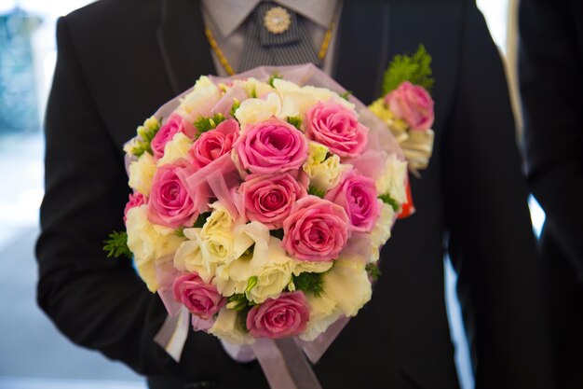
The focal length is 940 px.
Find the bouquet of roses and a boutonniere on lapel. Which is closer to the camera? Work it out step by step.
Bouquet of roses: at (263, 202), depth: about 79.7 cm
Boutonniere on lapel: at (409, 106), depth: about 96.1 cm
Comparison: 79.7 < 96.1
Answer: bouquet of roses
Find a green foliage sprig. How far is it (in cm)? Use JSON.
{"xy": [409, 71], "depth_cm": 98.2}
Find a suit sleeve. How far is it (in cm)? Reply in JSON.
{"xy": [84, 228], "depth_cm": 105.5}
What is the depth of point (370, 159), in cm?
85.8
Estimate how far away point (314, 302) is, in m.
0.836
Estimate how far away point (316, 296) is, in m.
0.836
